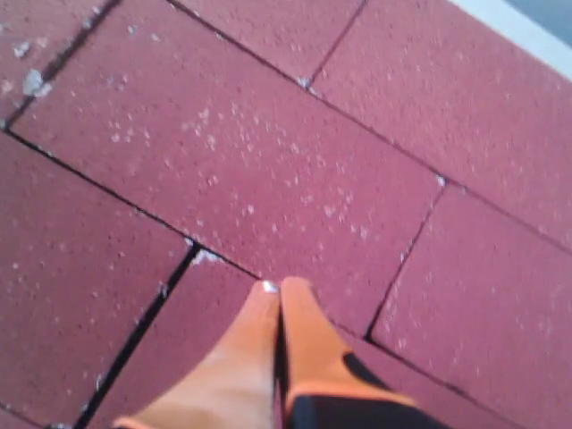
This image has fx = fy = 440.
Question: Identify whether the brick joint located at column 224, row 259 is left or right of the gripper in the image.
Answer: left

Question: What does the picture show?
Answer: Orange gripper fingers are over reddish bricks with dark joints between them, and a pale strip crosses the top right corner.

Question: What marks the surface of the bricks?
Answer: small pale specks

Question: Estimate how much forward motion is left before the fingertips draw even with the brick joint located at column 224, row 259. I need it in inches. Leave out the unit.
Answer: 4.9

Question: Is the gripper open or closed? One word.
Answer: Closed

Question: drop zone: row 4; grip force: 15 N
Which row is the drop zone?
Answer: row 4

